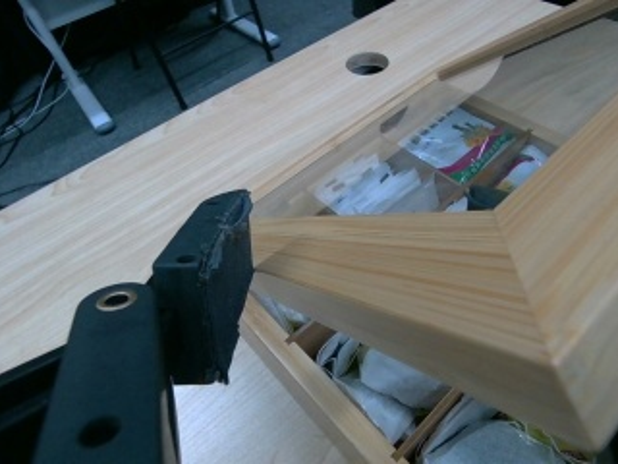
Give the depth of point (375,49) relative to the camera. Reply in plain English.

Roughly 500 millimetres from the viewpoint.

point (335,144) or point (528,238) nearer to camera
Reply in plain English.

It looks like point (528,238) is nearer.

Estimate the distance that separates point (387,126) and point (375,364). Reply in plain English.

Roughly 168 millimetres in a straight line.

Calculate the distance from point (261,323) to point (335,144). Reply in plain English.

About 134 millimetres, straight-line.

